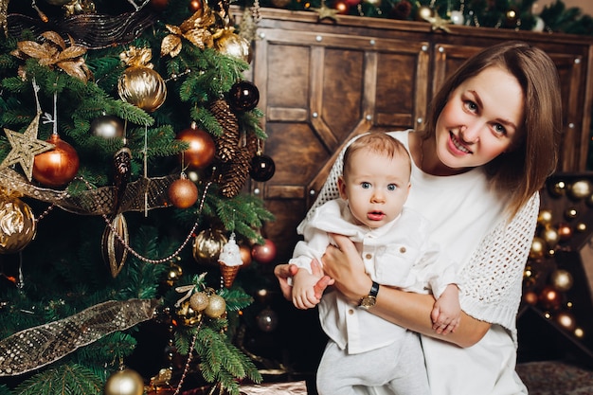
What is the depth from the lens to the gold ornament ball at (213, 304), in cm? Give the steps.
Edge pixels: (214, 293), (214, 318)
Physical size across the view ≈ 7.9 cm
Size in pixels = 318 − 293 = 25 px
Focal length ≈ 500 px
Depth = focal length × physical size / size in pixels = 500 × 7.9 / 25 = 158.0 cm
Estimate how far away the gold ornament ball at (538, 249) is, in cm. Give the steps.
Edge pixels: (540, 237), (535, 258)
Physical size across the view ≈ 11.1 cm
Size in pixels = √((540 − 535)² + (258 − 237)²) = 22 px
Depth = focal length × physical size / size in pixels = 500 × 11.1 / 22 = 252.3 cm
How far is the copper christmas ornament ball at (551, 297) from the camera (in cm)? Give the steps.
Edge pixels: (550, 285), (550, 309)
Physical size across the view ≈ 12.4 cm
Size in pixels = 309 − 285 = 24 px
Depth = focal length × physical size / size in pixels = 500 × 12.4 / 24 = 258.3 cm
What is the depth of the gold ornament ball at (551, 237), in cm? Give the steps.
Edge pixels: (551, 226), (551, 246)
Physical size across the view ≈ 10.2 cm
Size in pixels = 246 − 226 = 20 px
Depth = focal length × physical size / size in pixels = 500 × 10.2 / 20 = 255.0 cm
